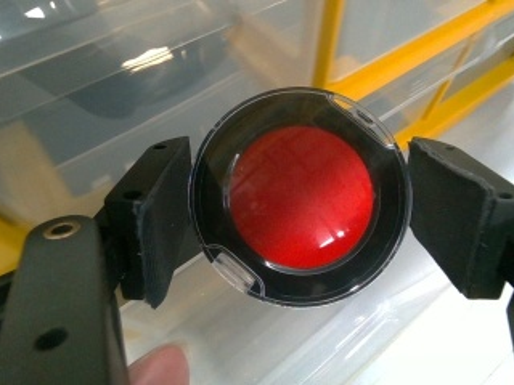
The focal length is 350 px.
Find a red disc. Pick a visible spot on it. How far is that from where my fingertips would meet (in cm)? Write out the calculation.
Where the fingertips would meet: at (291, 177), depth ≈ 10.8 cm
Red disc: at (301, 188), depth ≈ 9.0 cm
Forward = object depth - fingertip depth = 9.0 - 10.8 = -1.8 cm
Right of the fingertips ≈ 0.2 cm
Down from the fingertips ≈ 0.4 cm
Total distance = sqrt(forward^2 + right^2 + down^2) = sqrt((-1.8)^2 + 0.2^2 + 0.4^2) = 1.9 cm
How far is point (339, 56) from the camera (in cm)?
14.3
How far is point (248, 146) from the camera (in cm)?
9.0
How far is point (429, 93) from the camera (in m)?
0.240
